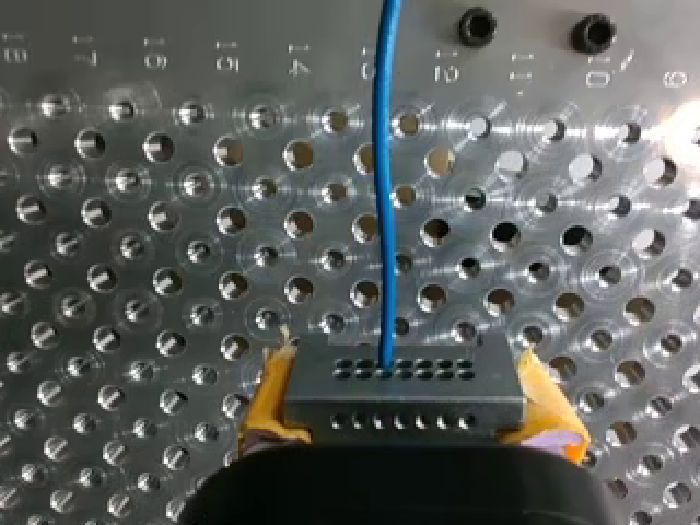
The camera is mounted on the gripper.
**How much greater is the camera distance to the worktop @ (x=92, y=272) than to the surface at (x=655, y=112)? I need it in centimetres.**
Seen from the camera, the worktop @ (x=92, y=272) lies further off than the surface at (x=655, y=112) by about 3 cm.

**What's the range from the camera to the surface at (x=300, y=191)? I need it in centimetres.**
In this image, the depth of the surface at (x=300, y=191) is roughly 19 cm.

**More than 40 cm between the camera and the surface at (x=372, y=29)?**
No

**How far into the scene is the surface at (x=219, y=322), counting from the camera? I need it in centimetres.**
Seen from the camera, the surface at (x=219, y=322) lies at a depth of 21 cm.

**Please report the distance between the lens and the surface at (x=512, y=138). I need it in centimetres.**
The distance from the camera to the surface at (x=512, y=138) comes out to 18 cm.

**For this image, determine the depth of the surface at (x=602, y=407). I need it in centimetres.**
From the look of it, the surface at (x=602, y=407) is 20 cm from the camera.

